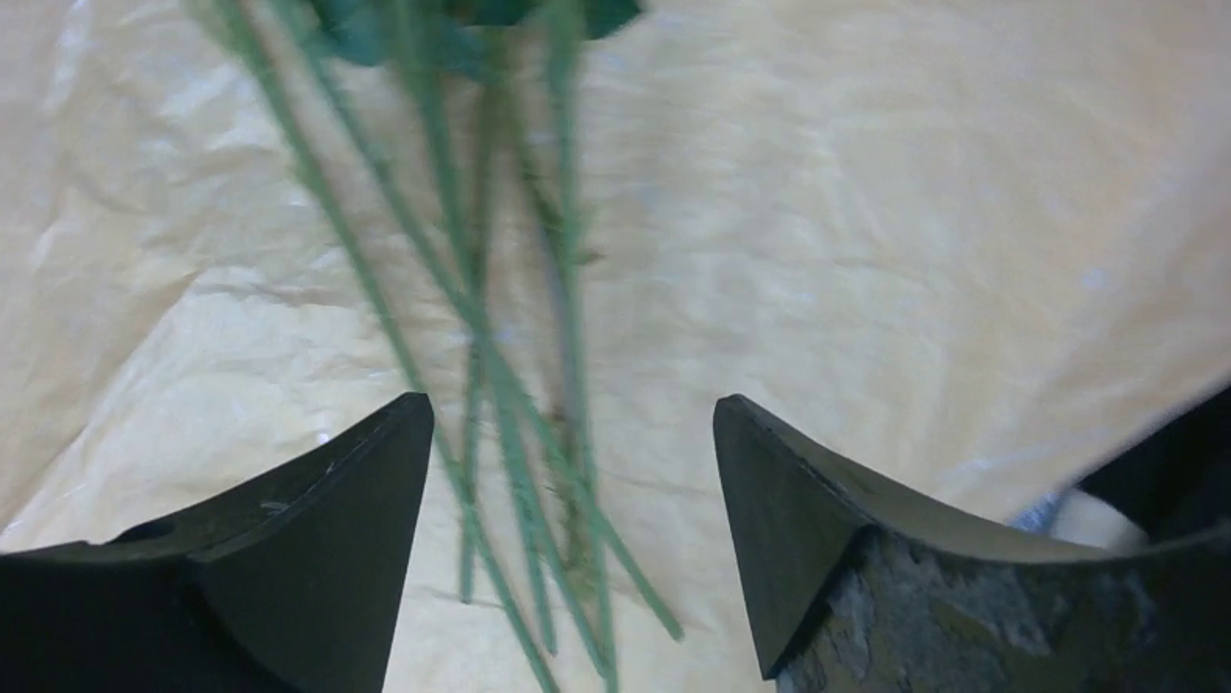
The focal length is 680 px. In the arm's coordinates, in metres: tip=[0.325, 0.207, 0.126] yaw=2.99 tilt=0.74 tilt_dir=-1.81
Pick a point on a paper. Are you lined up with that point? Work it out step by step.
Paper: at (907, 138)
Spot straight below the gripper: (554, 331)
Offset right in the picture ~ 0.142 m
Offset up in the picture ~ 0.074 m
Picture right, in the arm's axes = (cos(yaw), sin(yaw)) = (cos(2.99), sin(2.99)) = (-0.989, 0.151)
Picture up, in the arm's axes = (-sin(yaw), cos(yaw)) = (-0.151, -0.989)
Move = offset right * picture right + offset up * picture up = 0.142 * (-0.989, 0.151) + 0.074 * (-0.151, -0.989) = (-0.152, -0.052) m
Goal = tip + move = (0.325, 0.207) + (-0.152, -0.052) = (0.173, 0.155) m
Distance to move = sqrt((-0.152)**2 + (-0.052)**2) = 0.161 m
Lined up (within 0.02 m)? 0.161 >= 0.02, so no
